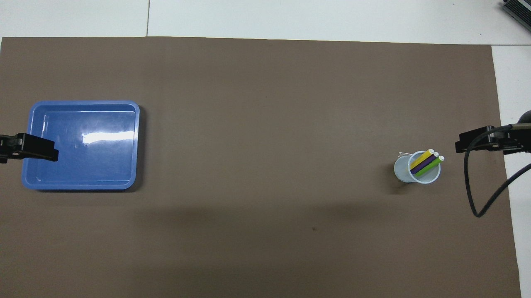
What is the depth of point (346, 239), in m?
0.846
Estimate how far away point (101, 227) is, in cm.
83.6
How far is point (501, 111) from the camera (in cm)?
90.6
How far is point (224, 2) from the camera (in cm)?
95.6
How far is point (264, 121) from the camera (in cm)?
89.9
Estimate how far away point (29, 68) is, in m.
0.924
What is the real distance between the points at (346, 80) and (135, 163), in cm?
70.9
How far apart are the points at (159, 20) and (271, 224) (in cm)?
75.2
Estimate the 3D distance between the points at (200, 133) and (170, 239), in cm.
32.8
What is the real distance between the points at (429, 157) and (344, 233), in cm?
32.2
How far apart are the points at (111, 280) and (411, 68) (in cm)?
113.0
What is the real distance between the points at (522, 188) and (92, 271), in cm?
130.9
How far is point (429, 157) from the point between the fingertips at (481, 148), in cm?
24.8
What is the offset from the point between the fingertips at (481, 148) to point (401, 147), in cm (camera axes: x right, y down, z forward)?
1.8, -0.2, 35.2
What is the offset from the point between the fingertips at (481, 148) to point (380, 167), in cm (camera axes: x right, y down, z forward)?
-5.0, 5.8, 34.7
